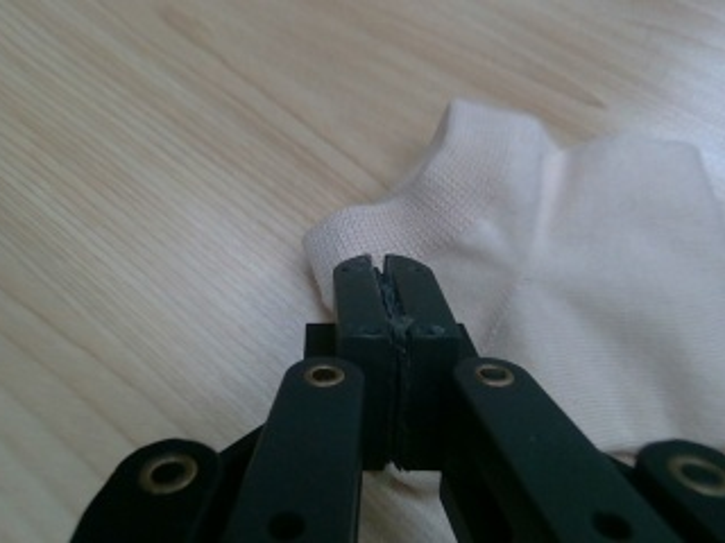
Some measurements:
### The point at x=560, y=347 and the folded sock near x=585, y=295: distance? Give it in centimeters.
I get 1.1 cm.

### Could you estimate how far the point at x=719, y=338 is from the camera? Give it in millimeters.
Approximately 93 mm.

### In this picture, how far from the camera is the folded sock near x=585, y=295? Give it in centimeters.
9.8 cm, roughly.

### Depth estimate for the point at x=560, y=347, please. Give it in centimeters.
Somewhere near 9.6 cm.

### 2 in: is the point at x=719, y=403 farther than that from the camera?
Yes.

